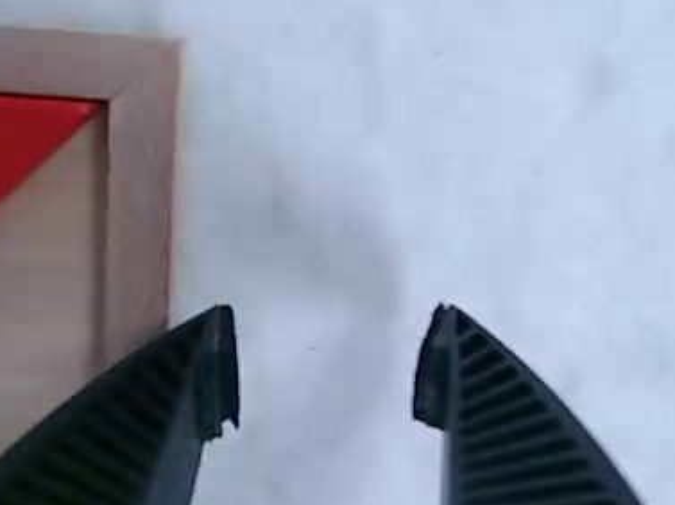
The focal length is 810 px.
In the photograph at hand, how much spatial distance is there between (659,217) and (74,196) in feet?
0.31

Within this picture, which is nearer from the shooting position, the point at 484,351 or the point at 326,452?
the point at 484,351

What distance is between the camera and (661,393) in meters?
0.14

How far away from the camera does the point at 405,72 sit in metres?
0.13

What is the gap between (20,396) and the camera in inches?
5.48

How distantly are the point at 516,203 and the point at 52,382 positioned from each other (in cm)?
8.5

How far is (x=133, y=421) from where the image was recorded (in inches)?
4.02

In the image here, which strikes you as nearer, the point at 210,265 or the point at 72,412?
the point at 72,412

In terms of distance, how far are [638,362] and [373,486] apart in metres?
0.05

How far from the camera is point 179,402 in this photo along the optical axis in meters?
0.11

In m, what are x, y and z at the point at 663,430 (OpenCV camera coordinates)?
(0.056, 0.031, 0.144)

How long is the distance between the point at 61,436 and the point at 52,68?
55 mm

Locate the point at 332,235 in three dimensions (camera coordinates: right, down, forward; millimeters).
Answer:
(-1, -3, 134)

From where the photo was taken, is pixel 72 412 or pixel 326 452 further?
pixel 326 452

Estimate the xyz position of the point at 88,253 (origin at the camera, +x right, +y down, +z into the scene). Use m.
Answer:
(-0.041, 0.000, 0.132)

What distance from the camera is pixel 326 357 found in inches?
5.48

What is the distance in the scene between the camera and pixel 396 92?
0.420 ft

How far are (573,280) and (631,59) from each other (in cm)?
3.6

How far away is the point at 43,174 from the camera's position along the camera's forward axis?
128mm

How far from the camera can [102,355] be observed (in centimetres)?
13.7
